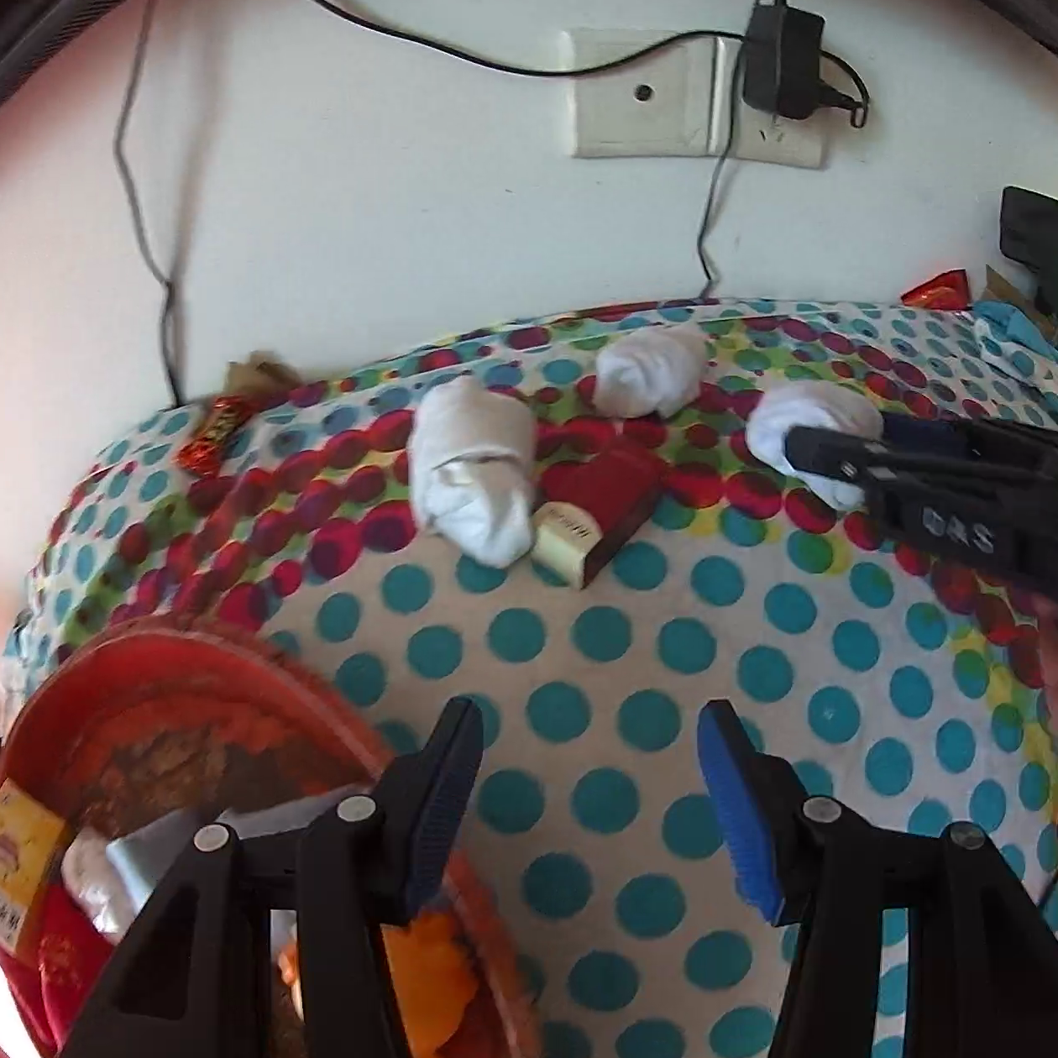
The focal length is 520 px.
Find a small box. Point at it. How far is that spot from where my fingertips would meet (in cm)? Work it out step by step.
Where the fingertips would meet: pixel (586, 704), depth ≈ 13.1 cm
Small box: pixel (612, 493), depth ≈ 20.2 cm
Ahead = object depth - fingertip depth = 20.2 - 13.1 = 7.1 cm
Right of the fingertips ≈ 1.0 cm
Down from the fingertips ≈ -6.5 cm
Total distance = sqrt(ahead^2 + right^2 + down^2) = sqrt(7.1^2 + 1.0^2 + (-6.5)^2) = 9.7 cm
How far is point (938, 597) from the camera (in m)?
0.21
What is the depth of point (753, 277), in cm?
31.6
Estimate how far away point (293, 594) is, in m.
0.21
